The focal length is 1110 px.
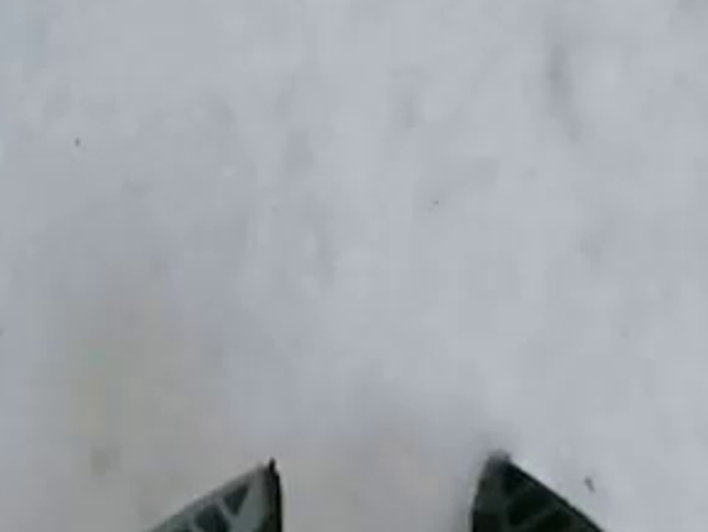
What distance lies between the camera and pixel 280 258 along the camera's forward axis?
168 mm

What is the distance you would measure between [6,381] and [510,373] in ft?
0.268

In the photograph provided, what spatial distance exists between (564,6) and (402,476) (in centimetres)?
7.2

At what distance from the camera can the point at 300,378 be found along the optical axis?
0.533ft

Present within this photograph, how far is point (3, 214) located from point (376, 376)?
72 millimetres

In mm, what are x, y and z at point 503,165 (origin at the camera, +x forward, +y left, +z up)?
(161, -21, 14)

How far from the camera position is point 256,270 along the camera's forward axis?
0.169 m

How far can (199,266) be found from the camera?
17.2 cm

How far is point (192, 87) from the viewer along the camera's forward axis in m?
0.181

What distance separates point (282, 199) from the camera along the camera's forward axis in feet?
0.560

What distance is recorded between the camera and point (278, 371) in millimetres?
164

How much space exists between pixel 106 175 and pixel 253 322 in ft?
0.123

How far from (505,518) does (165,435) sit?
65mm

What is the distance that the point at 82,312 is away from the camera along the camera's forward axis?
0.177 meters

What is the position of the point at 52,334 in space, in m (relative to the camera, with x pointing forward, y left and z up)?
(0.177, 0.048, -0.011)

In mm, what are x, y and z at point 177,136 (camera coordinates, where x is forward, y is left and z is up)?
(179, 29, 21)

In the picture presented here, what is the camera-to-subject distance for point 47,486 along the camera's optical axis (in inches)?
6.74
